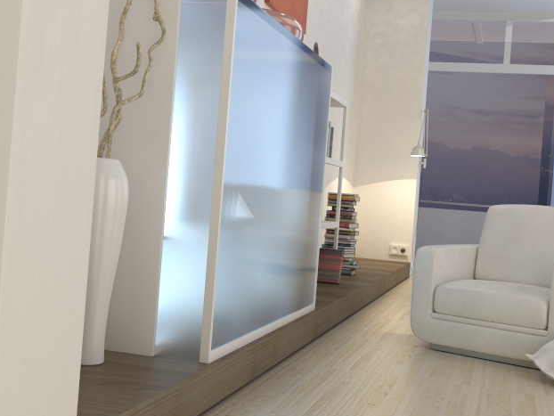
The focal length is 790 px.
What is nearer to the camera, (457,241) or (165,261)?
(165,261)

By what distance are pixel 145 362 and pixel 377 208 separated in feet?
20.3

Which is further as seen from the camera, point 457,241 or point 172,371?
point 457,241

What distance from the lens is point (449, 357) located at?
4248 mm

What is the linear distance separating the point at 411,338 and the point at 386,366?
921 millimetres

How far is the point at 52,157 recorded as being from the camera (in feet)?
5.85

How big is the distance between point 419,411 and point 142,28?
6.01 feet

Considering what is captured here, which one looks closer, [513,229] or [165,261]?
[165,261]

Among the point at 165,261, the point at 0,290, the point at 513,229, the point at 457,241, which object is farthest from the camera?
the point at 457,241

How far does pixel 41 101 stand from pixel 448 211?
10994 mm

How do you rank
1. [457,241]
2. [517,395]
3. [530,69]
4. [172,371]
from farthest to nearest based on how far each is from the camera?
1. [457,241]
2. [530,69]
3. [517,395]
4. [172,371]

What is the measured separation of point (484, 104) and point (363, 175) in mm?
8897

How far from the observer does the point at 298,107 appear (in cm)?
387

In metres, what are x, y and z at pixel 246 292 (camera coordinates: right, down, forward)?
(-0.13, 0.35, 3.30)

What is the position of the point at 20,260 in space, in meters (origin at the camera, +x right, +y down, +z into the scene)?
(-0.55, 0.11, 1.70)

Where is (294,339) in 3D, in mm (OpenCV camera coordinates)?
(89, 666, 4014)

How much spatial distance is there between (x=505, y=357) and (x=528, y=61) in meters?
14.9

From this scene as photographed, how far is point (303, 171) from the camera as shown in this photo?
4048mm

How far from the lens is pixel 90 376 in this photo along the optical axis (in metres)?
2.63

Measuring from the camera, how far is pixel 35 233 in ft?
5.72

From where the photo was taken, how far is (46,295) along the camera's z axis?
1.81m

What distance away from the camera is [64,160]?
1832mm

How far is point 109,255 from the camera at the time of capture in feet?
9.06
